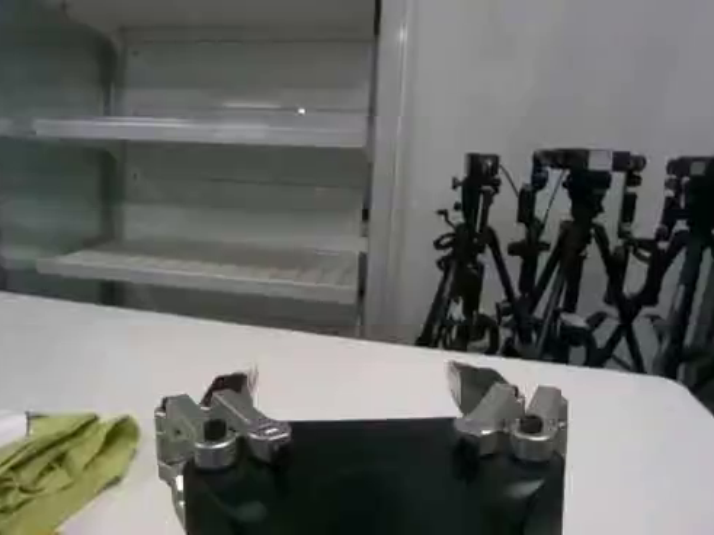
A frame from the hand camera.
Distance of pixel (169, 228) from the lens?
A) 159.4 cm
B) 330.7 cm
A) 159.4 cm
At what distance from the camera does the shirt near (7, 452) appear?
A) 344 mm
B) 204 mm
A) 344 mm
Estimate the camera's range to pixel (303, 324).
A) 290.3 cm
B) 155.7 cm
B) 155.7 cm
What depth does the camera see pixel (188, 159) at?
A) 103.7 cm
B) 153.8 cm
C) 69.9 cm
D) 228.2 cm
B) 153.8 cm
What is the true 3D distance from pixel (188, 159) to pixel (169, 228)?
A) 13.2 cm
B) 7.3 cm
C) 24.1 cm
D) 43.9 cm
C) 24.1 cm
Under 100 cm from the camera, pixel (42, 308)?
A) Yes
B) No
A) Yes
